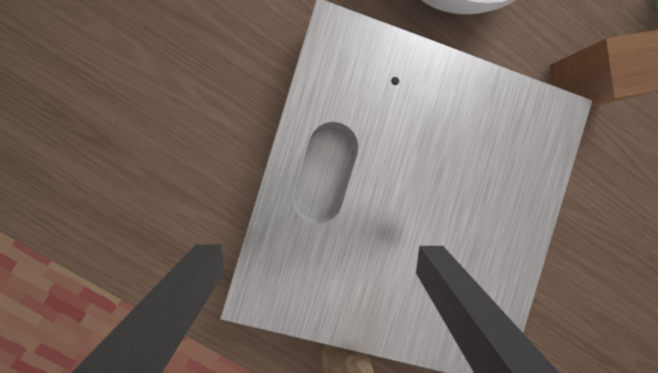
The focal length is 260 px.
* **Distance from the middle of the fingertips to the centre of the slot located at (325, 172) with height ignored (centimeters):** 4.5
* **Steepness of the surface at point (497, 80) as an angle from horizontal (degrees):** 0
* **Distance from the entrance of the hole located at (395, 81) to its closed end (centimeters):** 0.8
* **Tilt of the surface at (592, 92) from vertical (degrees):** 0
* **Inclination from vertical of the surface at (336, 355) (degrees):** 0
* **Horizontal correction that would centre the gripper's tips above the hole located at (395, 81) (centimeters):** 11.3
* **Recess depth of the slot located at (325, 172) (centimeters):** 2.4
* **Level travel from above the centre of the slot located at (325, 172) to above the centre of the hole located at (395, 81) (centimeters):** 7.2
